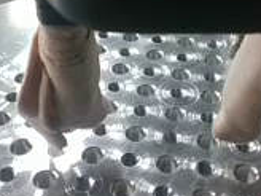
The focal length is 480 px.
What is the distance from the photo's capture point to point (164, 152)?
0.185 m

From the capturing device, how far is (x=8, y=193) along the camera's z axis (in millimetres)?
170

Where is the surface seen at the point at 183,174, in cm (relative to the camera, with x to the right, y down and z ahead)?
(1.9, 2.8, 17.6)

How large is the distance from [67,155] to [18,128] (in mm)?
26

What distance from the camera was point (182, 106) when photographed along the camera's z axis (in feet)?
0.676

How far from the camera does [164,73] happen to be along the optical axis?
224mm

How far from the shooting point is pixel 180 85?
8.55 inches

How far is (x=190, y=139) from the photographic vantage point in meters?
0.190

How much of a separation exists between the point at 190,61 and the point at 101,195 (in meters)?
0.090

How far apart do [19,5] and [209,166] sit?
155mm

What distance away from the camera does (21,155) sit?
184mm

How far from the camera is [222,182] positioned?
17.3 cm

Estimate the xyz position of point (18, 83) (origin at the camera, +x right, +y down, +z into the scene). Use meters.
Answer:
(-0.051, -0.007, 0.219)

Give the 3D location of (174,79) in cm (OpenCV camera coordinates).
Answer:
(2.0, -0.9, 22.1)

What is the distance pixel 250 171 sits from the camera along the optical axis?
6.98 inches
